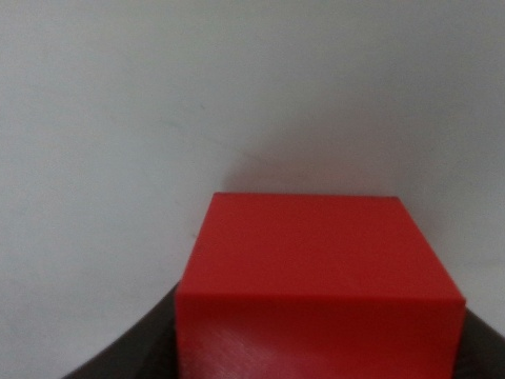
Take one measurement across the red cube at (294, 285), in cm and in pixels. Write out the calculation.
True span ≈ 5.2 cm
Edges: (179, 285), (455, 285)
Span in the image = 455 - 179 = 276 px
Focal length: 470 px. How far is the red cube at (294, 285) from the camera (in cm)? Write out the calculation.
Depth = focal length * true span / span in the image = 470 * 5.2 / 276 = 8.9 cm
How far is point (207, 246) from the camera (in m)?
0.099
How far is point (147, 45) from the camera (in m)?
0.122
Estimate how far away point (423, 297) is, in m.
0.086
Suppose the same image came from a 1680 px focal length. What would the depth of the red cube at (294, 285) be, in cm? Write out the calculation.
Depth = focal length * true span / span in the image = 1680 * 5.2 / 276 = 31.7 cm
